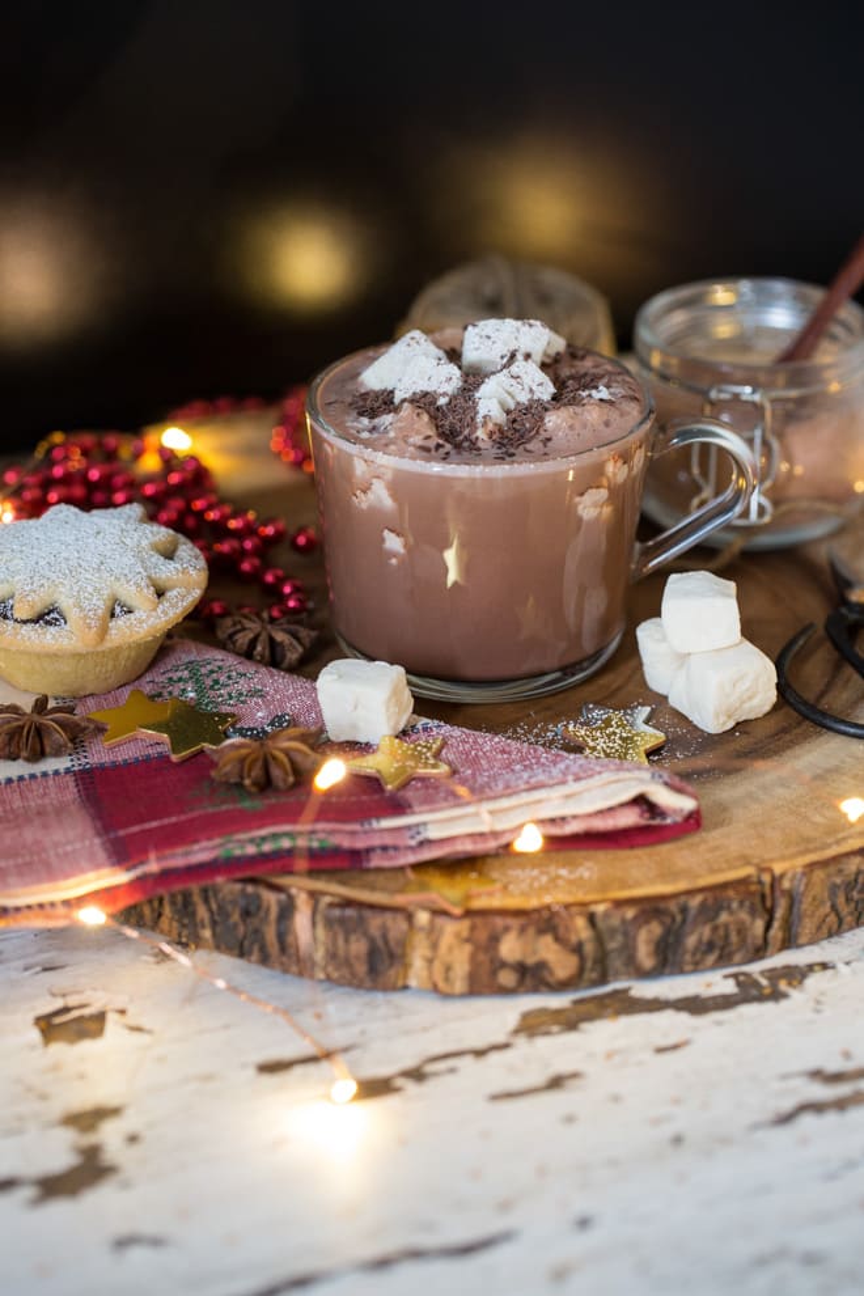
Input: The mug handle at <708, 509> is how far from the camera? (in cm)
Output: Roughly 60.0 centimetres.
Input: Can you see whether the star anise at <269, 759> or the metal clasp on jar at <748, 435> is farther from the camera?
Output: The metal clasp on jar.
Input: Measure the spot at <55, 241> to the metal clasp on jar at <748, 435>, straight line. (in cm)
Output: Roughly 26.8 centimetres.
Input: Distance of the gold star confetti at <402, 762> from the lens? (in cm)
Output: Roughly 52.5 centimetres.
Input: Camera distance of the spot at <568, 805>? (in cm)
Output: Roughly 50.9 centimetres.
